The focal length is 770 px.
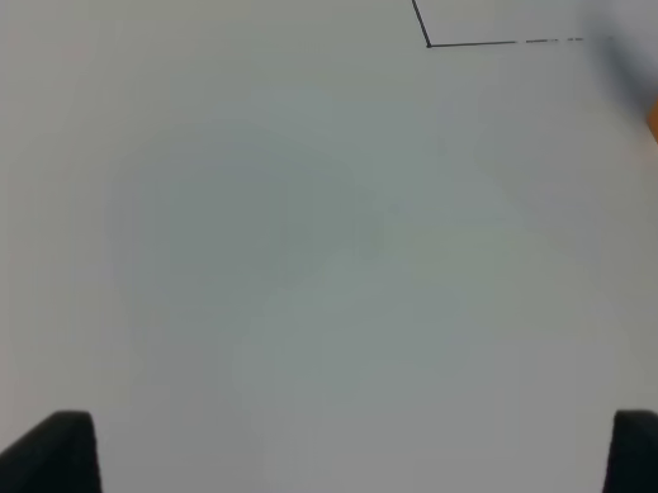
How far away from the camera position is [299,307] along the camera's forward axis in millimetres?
383

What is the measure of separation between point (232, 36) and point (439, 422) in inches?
11.30

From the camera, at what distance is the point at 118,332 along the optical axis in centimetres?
36.5

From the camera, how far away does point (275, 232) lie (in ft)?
1.34

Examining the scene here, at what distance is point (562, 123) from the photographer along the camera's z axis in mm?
478

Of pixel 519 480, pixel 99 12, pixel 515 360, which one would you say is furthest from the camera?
pixel 99 12

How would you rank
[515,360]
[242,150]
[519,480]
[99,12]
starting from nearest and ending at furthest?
[519,480] < [515,360] < [242,150] < [99,12]

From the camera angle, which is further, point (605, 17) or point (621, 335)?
point (605, 17)

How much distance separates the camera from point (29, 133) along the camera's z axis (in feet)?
1.43

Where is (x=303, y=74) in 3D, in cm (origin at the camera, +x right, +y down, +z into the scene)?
(-1.6, -10.9, 48.6)

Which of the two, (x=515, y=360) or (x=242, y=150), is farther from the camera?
(x=242, y=150)

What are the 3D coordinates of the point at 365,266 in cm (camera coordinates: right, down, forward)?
(1.9, 1.1, 40.1)

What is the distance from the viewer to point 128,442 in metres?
0.33

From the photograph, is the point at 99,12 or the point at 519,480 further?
the point at 99,12

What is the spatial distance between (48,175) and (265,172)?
11.6cm

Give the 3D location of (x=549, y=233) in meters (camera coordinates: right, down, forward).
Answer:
(0.122, -0.007, 0.425)

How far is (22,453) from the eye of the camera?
0.350 ft

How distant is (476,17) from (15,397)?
0.38m

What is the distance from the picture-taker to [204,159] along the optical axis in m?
0.44

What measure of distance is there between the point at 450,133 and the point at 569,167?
73 millimetres

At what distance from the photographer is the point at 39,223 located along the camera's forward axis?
39.9cm

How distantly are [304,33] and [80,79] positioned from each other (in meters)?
0.14

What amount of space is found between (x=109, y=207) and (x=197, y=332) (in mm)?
91
